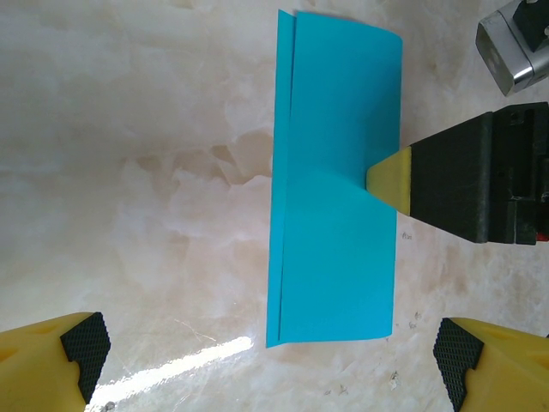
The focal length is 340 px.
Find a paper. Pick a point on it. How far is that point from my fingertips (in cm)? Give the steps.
Where the fingertips would meet: at (271, 332), depth ~ 9.4 cm
Paper: at (338, 66), depth ~ 20.3 cm
Forward = object depth - fingertip depth = 20.3 - 9.4 = 10.9 cm
Right of the fingertips ~ 4.1 cm
Down from the fingertips ~ -12.0 cm
Total distance = sqrt(forward**2 + right**2 + down**2) = sqrt(10.9**2 + 4.1**2 + (-12.0)**2) = 16.7 cm
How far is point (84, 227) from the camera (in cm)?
13.1
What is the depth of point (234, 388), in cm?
17.4
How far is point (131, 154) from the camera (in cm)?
14.1
